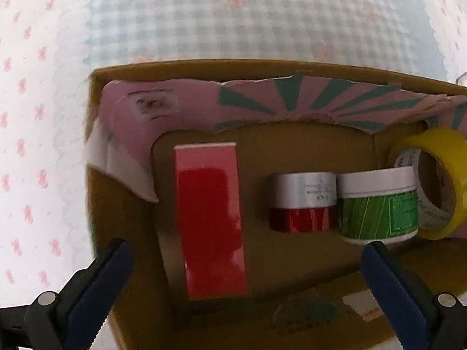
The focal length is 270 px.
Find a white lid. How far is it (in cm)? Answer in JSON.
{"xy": [377, 181], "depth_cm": 17.3}
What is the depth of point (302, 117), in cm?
20.4
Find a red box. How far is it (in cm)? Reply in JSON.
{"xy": [211, 221], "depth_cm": 16.3}
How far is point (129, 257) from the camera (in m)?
0.103
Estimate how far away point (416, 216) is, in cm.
17.7
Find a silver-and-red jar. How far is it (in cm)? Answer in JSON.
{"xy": [303, 204], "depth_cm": 17.6}
